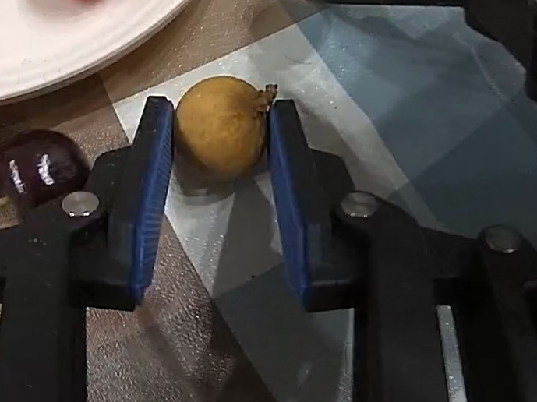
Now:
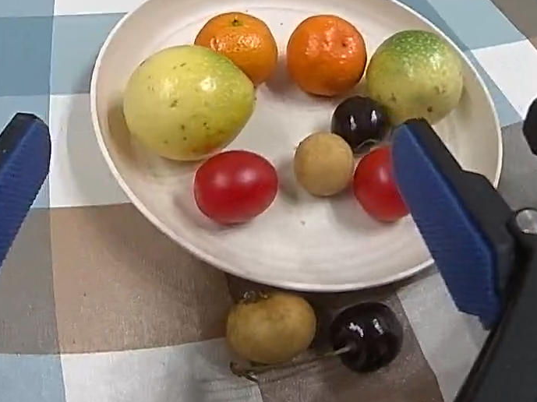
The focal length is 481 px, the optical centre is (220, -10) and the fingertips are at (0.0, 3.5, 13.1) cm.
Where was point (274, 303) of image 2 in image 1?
out of view
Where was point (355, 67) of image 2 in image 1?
out of view
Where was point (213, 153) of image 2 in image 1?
out of view
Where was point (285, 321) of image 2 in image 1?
out of view
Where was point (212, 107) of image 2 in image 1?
out of view
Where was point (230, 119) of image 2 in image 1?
out of view
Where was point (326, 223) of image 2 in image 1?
[22, 24]
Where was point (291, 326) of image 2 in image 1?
out of view
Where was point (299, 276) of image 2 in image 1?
out of view
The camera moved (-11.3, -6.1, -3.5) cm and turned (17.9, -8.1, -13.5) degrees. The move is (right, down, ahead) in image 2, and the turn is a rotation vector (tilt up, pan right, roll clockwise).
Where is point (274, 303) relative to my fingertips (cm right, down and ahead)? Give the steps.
Same point in image 1: out of view, so can't triangulate
Estimated depth ≈ 15.5 cm
Right of the camera ≈ 2.1 cm
Down from the camera ≈ 12.0 cm
Offset = (right, down, depth) - fingertips = (2.1, 12.0, 15.5) - (0.0, 3.5, 13.1) = (2.1, 8.5, 2.4) cm
Between the fingers? no
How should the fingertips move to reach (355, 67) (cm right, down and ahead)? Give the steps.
Same point in image 1: out of view, so can't triangulate
Estimated depth ≈ 26.8 cm
Right of the camera ≈ 7.8 cm
Down from the camera ≈ 4.5 cm
Offset = (right, down, depth) - fingertips = (7.8, 4.5, 26.8) - (0.0, 3.5, 13.1) = (7.8, 1.0, 13.7) cm
Between the fingers? no
